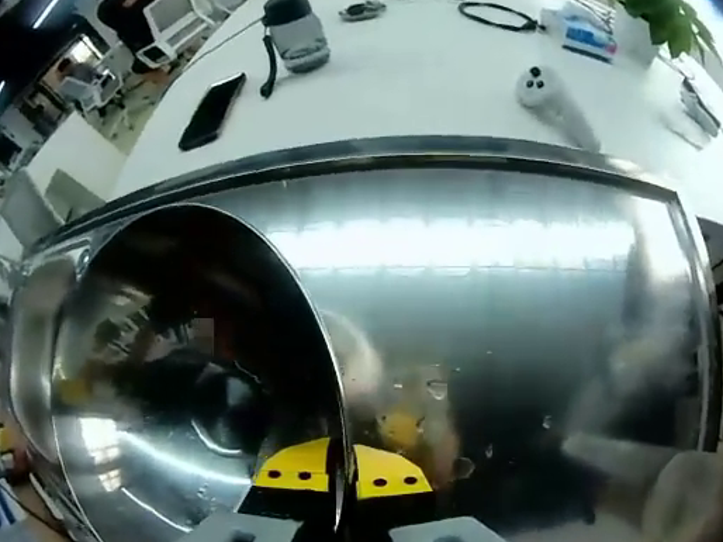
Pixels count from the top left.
How far off is the surface at (480, 69) from whoever took this picture? -> Roughly 31.8 cm
Depth-wise, the surface at (463, 238) or the surface at (435, 425): which comes first? -> The surface at (435, 425)
the depth at the surface at (501, 285)? -> Roughly 16.9 cm
What is the Euclidean distance between the surface at (501, 285) and the surface at (530, 479)? -> Roughly 12.2 cm
What's the range from the camera to the surface at (501, 389)? -> Roughly 14.7 cm
How far away does the surface at (530, 479) sit from the point where this was shot? -> Roughly 12.3 cm
Depth of the surface at (398, 306) from the viewer? -> Roughly 17.5 cm
